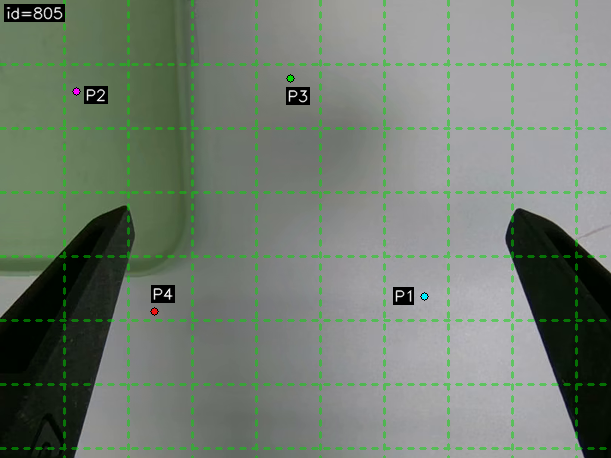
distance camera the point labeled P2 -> About 0.259 m
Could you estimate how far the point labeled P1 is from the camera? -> About 0.259 m
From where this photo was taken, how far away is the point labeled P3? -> About 0.250 m
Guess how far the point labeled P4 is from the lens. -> About 0.274 m
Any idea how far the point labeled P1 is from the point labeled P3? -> About 0.132 m
